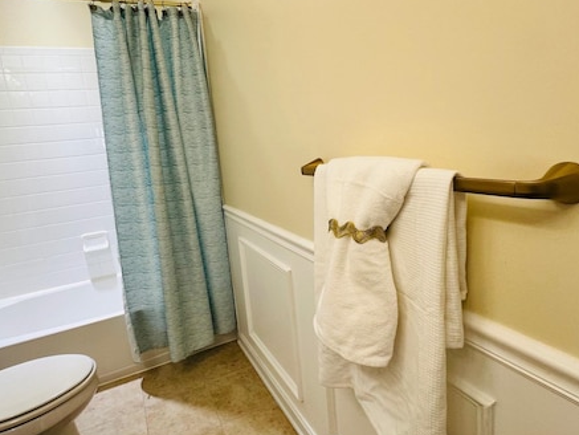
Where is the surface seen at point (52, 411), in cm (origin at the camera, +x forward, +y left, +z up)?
(109, 79, -64)

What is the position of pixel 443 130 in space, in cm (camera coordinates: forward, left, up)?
(60, -27, 16)

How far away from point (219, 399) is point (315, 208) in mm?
1235

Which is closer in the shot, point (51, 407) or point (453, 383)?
point (453, 383)

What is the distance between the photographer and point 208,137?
163 centimetres

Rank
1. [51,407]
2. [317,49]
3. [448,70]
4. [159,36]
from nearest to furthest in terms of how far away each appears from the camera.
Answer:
1. [448,70]
2. [317,49]
3. [51,407]
4. [159,36]

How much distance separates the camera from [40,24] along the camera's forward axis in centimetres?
187

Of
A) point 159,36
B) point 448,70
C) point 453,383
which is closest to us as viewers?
point 448,70

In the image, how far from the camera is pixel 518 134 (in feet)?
1.62

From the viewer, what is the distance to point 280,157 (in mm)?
1145

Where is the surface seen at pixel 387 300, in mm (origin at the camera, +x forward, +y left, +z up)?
(635, -179, -151)

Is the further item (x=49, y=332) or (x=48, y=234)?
(x=48, y=234)

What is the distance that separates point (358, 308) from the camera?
0.67m

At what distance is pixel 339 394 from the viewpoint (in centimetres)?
107

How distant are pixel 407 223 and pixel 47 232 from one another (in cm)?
233

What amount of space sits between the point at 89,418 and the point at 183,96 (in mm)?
1571

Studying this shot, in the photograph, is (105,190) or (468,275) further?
(105,190)

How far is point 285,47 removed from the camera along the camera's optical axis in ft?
3.24

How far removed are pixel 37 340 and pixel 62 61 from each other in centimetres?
165

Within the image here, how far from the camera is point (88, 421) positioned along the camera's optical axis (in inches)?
59.2

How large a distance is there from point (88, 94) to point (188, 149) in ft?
3.45

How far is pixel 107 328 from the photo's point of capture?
170cm

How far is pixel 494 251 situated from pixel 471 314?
0.13 meters
